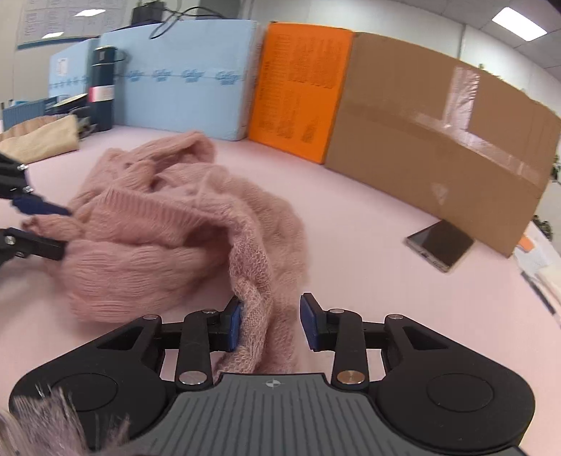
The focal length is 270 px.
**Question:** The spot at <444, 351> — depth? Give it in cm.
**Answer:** around 5.8 cm

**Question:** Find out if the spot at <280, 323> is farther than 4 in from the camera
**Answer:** yes

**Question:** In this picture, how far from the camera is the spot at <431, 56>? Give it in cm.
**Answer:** around 32.8 cm

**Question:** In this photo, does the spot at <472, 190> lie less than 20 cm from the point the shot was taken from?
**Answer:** no

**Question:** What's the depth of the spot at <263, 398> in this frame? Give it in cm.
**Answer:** around 4.8 cm

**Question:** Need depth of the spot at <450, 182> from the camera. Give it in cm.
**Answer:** around 39.2 cm

